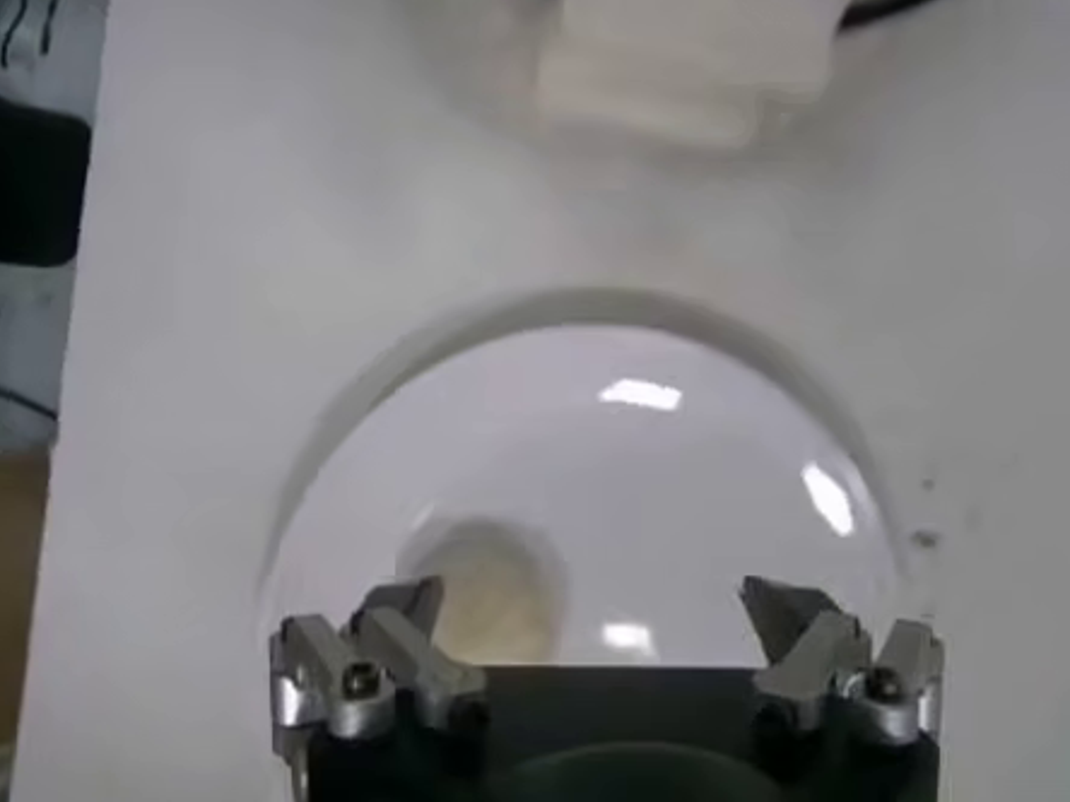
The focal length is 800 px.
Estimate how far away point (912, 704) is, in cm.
14.6
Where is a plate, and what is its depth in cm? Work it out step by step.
Pixel: (598, 444)
Edge pixels: (308, 492), (874, 498)
Span in the image = sqrt((874 - 308)^2 + (498 - 492)^2) = 566 px
Actual span: about 27.3 cm
Distance = focal length * actual span / span in the image = 800 * 27.3 / 566 = 38.6 cm
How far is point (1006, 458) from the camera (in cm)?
43.1
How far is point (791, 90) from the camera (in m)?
0.23
